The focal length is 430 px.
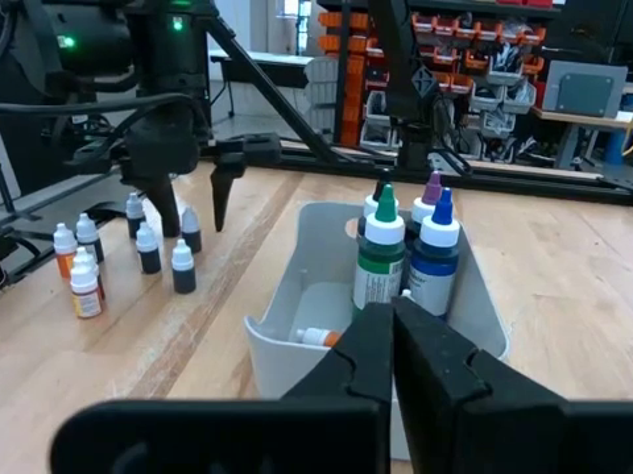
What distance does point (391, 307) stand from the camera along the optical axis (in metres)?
0.097

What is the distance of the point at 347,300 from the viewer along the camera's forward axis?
38.2cm

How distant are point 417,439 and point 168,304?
325mm

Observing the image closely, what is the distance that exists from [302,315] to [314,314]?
10 millimetres

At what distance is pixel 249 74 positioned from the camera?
653mm

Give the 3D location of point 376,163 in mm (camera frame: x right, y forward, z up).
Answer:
(102, 721, 123)

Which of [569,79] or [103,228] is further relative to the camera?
[569,79]

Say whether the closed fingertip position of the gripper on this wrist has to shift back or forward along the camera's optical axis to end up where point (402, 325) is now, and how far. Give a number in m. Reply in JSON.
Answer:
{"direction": "back", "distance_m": 0.020}

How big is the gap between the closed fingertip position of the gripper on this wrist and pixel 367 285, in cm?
21.3

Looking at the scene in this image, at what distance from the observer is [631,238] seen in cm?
54.2

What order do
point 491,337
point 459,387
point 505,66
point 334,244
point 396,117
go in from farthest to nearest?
point 505,66 > point 396,117 > point 334,244 > point 491,337 > point 459,387

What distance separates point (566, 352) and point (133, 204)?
1.411 ft

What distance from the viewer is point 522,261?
0.469 m

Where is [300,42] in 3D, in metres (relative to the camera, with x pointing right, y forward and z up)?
(-0.144, 3.996, 1.794)

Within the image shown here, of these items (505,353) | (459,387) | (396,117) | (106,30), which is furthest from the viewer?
(396,117)

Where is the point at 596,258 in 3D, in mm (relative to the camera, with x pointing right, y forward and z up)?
(332, 485, -26)

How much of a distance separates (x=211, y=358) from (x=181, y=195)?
33.2 centimetres

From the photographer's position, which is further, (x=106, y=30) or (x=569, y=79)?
(x=569, y=79)

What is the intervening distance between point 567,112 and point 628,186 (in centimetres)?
148.0

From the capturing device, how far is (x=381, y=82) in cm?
216.5

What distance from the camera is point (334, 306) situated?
0.375 meters

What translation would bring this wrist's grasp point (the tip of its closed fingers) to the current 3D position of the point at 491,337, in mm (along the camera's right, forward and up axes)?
(78, 124, -37)

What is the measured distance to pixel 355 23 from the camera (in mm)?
2123

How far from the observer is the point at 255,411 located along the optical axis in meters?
0.037

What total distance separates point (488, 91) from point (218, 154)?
1843mm

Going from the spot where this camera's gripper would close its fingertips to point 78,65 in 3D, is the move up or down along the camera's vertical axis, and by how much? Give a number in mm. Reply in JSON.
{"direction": "up", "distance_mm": 141}

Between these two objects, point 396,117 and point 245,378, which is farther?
point 396,117
